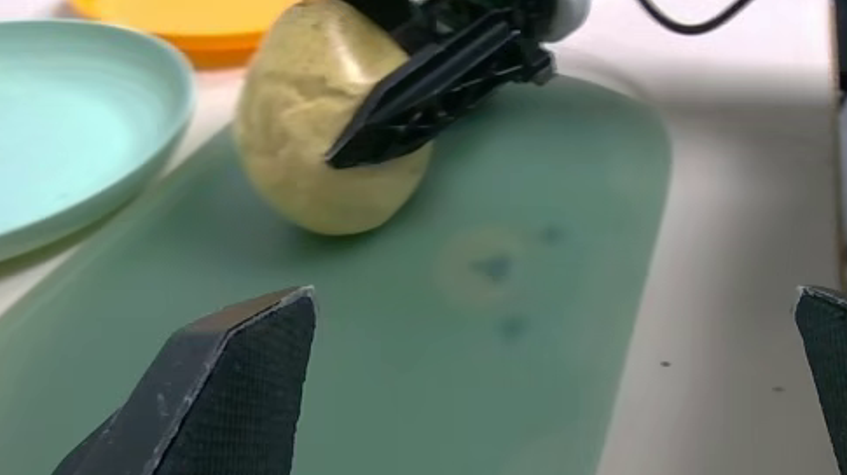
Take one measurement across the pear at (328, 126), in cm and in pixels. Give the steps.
Real size ≈ 7.3 cm
Opposite edges: (269, 203), (394, 42)
Size in pixels = √((394 - 269)² + (203 - 42)²) = 204 px
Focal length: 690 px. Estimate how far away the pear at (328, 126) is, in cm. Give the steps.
Depth = focal length × real size / size in pixels = 690 × 7.3 / 204 = 24.7 cm
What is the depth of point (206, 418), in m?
0.067
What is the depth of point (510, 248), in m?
0.267
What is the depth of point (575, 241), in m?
0.272
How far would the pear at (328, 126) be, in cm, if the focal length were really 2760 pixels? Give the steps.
Depth = focal length × real size / size in pixels = 2760 × 7.3 / 204 = 98.8 cm
